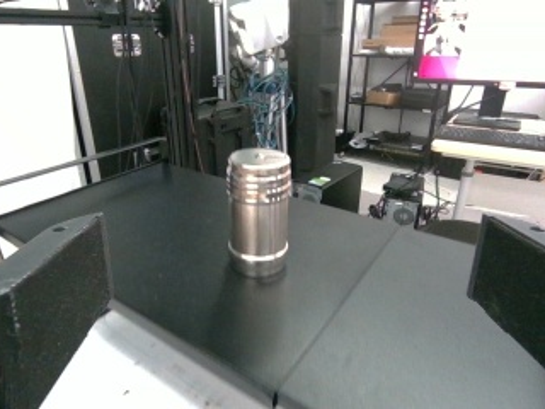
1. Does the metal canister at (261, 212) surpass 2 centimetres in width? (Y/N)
Y
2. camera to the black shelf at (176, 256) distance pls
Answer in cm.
28 centimetres
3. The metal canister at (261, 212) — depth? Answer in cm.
23 centimetres
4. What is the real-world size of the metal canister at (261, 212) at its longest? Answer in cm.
9 centimetres
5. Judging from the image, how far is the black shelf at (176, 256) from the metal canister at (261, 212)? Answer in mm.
85 millimetres
